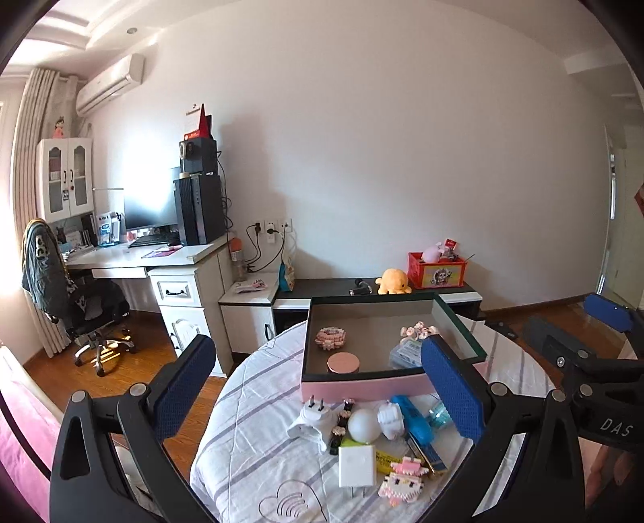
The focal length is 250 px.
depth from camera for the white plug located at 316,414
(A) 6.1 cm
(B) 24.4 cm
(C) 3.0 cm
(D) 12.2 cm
B
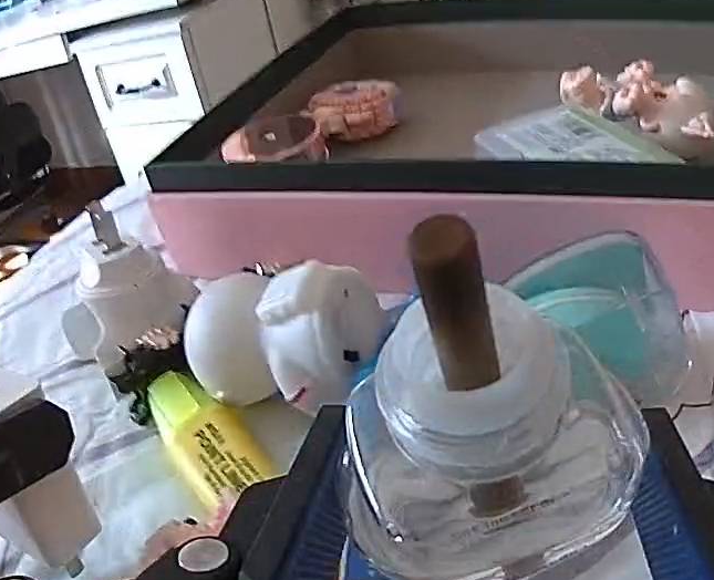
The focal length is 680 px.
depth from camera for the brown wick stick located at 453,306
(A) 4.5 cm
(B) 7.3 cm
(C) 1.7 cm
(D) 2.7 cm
B
